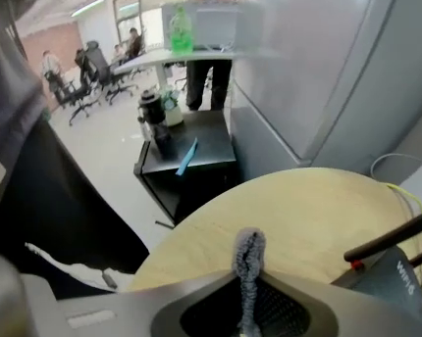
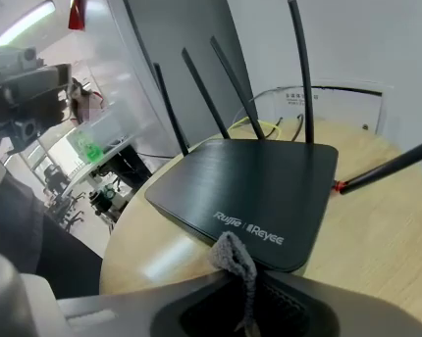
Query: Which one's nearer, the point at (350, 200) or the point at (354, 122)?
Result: The point at (350, 200)
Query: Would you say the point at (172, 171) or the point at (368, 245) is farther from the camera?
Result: The point at (172, 171)
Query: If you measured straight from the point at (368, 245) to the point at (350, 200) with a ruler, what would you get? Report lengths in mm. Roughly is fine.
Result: About 61 millimetres
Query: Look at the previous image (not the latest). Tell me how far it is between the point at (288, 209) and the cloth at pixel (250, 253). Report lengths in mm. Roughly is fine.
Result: About 99 millimetres
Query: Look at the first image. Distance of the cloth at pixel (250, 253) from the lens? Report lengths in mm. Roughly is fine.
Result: About 84 millimetres
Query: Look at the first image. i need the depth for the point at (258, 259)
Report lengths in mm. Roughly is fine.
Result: About 83 millimetres
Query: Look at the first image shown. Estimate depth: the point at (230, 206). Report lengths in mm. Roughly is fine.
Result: About 168 millimetres
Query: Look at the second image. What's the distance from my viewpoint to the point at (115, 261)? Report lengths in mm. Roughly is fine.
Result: About 205 millimetres
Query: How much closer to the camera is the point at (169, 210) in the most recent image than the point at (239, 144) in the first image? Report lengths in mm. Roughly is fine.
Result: 471 millimetres
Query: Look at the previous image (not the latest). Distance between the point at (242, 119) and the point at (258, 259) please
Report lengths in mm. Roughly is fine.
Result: About 538 millimetres
